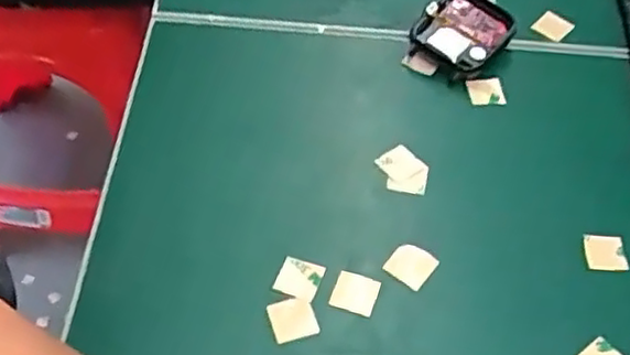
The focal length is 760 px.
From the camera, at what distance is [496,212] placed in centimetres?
29.1

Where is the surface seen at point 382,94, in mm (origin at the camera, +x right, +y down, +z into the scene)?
(30, -36, 330)

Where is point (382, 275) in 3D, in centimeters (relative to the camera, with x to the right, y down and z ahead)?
(2.5, 3.6, 27.4)

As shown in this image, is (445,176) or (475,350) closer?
(475,350)

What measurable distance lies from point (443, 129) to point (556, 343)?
103 mm

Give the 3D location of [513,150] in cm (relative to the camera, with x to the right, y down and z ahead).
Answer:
(8.2, -1.1, 31.3)

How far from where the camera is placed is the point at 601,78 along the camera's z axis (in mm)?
342

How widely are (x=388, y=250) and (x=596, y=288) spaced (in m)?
0.077

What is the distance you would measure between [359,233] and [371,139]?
5.1 centimetres

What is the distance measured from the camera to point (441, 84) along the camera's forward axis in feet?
1.111

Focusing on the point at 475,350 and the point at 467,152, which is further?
the point at 467,152

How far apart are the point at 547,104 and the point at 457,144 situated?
0.050 metres

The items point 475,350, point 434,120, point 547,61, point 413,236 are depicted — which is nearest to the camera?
point 475,350

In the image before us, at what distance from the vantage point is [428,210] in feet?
0.961

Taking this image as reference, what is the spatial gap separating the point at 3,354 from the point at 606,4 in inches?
12.83

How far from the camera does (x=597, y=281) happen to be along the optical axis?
0.275 metres

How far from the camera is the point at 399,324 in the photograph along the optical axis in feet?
0.865

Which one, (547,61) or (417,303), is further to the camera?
(547,61)

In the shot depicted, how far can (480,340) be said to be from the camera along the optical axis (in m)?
0.259

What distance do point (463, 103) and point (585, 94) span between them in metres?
0.055

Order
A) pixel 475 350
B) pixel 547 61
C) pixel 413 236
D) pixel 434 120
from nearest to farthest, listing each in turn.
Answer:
1. pixel 475 350
2. pixel 413 236
3. pixel 434 120
4. pixel 547 61

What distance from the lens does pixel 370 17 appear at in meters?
0.359

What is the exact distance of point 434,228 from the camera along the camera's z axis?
0.287m
